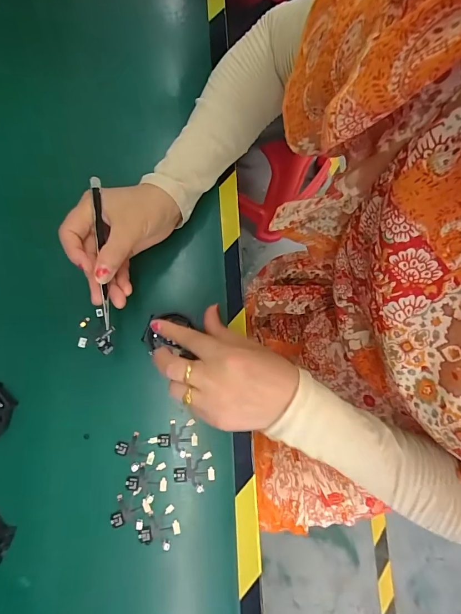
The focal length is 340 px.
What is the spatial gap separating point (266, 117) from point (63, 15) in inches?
13.30

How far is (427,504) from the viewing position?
29.4 centimetres

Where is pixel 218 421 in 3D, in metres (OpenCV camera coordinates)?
(-0.014, 0.092, 0.273)

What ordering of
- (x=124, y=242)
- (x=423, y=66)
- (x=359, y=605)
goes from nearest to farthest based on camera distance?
(x=423, y=66) → (x=124, y=242) → (x=359, y=605)

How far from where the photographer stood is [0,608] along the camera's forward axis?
0.838ft

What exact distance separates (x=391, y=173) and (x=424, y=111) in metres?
0.038

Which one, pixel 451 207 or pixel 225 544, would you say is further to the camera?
pixel 225 544

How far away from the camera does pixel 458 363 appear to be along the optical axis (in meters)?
0.242

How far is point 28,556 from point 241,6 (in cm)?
68.7

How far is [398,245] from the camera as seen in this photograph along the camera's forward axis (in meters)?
0.231

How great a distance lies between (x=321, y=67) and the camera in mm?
244

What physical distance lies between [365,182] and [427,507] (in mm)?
257

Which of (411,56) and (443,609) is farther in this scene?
(443,609)

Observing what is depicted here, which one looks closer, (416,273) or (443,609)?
(416,273)

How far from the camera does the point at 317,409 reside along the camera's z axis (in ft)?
0.917

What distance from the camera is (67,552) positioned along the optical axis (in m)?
0.271

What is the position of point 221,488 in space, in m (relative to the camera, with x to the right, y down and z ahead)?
(-0.012, 0.158, 0.295)

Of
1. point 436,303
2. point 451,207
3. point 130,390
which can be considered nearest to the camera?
point 451,207

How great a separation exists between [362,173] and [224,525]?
293 millimetres

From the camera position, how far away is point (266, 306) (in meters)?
0.475

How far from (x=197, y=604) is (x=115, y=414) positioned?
0.555 ft

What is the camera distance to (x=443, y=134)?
0.633ft

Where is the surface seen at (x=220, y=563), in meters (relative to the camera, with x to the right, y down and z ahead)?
(-0.013, 0.213, 0.281)
